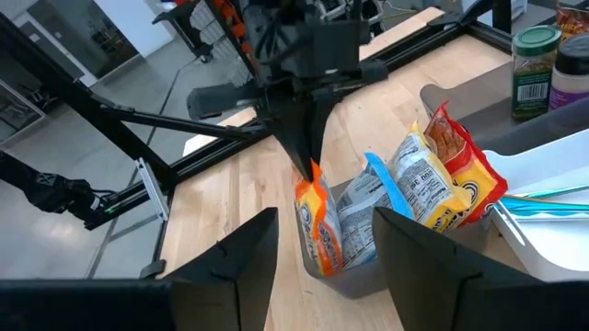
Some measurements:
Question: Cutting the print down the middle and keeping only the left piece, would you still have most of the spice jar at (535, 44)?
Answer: No.

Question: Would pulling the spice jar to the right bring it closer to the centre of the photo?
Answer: No.

